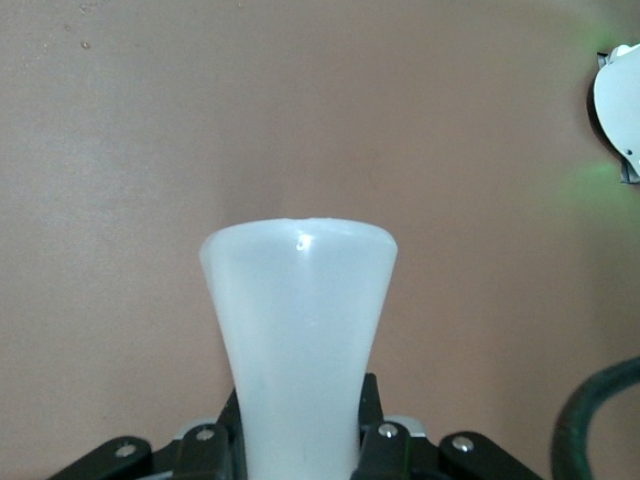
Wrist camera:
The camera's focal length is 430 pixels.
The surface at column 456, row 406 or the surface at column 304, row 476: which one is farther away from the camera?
The surface at column 456, row 406.

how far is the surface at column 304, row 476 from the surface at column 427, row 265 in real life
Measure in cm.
~31.9 centimetres.

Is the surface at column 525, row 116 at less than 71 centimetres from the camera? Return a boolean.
True

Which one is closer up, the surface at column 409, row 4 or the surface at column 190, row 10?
The surface at column 190, row 10.

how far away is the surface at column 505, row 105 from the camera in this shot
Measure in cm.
~48.4 centimetres.

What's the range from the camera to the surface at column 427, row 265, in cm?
~40.6 centimetres.

